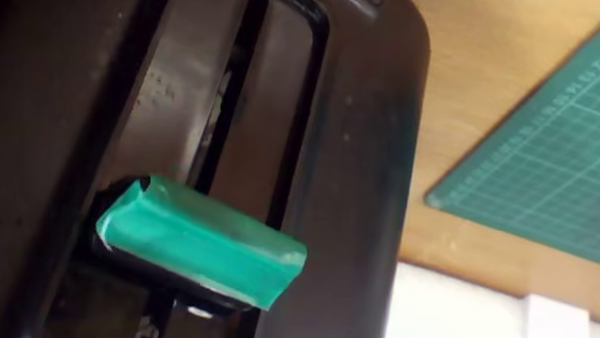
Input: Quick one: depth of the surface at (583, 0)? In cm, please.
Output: 40.1 centimeters.
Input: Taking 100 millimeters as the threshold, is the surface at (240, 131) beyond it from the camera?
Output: Yes.
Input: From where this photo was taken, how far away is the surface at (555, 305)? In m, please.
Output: 0.759 meters.
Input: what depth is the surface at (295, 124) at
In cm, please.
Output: 30.8 centimeters.
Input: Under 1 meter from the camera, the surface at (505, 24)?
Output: Yes.
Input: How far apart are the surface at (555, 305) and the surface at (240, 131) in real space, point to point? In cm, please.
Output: 58.6 centimeters.
